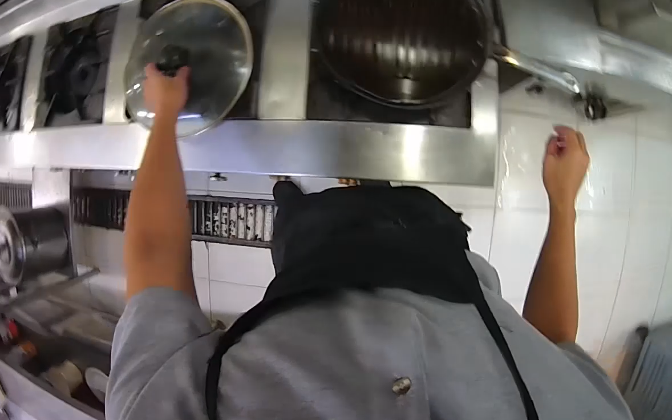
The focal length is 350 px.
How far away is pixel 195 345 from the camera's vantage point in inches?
9.94

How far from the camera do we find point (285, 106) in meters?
0.621

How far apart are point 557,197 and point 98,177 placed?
1.729m

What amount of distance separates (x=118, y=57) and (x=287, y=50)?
394mm

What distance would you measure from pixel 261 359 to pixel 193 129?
0.529m

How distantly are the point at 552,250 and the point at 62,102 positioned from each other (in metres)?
1.076

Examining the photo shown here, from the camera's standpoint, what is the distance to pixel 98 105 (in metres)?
0.648

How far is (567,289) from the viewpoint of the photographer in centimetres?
40.8

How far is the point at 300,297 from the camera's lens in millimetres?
291

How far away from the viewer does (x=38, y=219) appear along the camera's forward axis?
1102 millimetres

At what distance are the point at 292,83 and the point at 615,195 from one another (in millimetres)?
1610

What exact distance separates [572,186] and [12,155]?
257.7cm

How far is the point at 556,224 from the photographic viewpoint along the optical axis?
0.444 metres

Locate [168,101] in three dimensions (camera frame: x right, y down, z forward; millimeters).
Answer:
(-256, -163, 471)

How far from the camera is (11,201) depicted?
1598 millimetres

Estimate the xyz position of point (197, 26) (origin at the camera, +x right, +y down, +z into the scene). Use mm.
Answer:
(-321, -423, 685)

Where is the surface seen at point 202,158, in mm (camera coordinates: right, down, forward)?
(-346, -131, 859)

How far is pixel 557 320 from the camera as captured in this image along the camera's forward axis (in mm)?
391
